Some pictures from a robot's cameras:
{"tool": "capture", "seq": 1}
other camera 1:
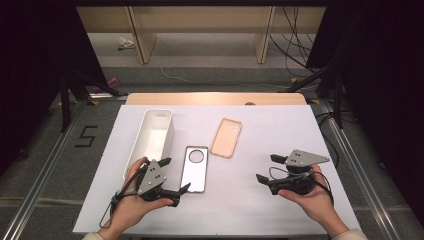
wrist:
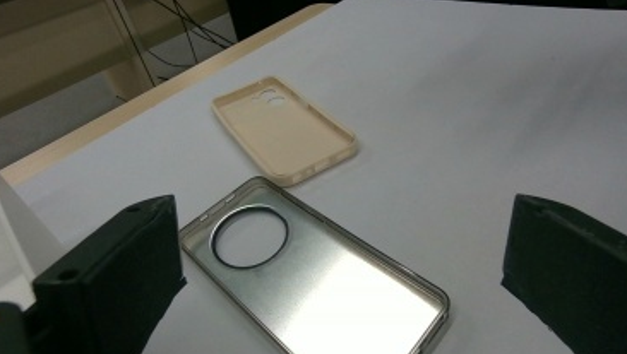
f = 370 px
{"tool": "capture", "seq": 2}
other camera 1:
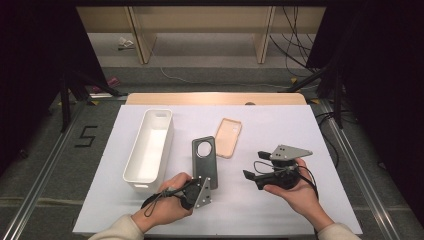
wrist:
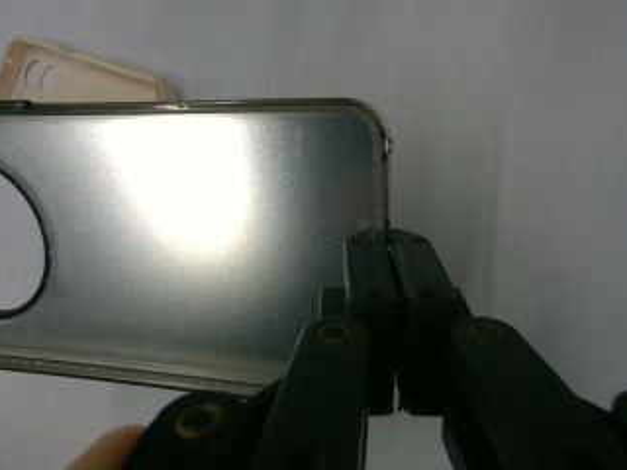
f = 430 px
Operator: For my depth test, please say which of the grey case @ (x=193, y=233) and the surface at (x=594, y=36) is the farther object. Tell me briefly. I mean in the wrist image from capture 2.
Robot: The surface at (x=594, y=36) is deeper.
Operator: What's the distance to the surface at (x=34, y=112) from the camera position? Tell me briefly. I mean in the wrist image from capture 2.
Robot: It's 109 mm away.
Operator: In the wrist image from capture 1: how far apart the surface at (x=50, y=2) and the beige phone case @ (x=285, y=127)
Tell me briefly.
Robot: Roughly 1450 mm in a straight line.
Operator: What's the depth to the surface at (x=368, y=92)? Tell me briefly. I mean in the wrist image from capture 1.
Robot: Its depth is about 382 mm.
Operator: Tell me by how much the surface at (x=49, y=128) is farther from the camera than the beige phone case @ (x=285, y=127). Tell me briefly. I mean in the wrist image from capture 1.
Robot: It's 1588 mm deeper.
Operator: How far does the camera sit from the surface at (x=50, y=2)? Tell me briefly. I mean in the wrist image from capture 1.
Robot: It's 1325 mm away.
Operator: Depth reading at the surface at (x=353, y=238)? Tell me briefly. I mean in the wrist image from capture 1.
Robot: Roughly 242 mm.
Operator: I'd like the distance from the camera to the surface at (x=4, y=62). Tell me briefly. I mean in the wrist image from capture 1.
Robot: About 1298 mm from the camera.
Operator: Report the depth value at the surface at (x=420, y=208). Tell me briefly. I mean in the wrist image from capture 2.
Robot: It's 145 mm away.
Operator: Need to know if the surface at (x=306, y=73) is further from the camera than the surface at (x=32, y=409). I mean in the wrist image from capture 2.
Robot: No
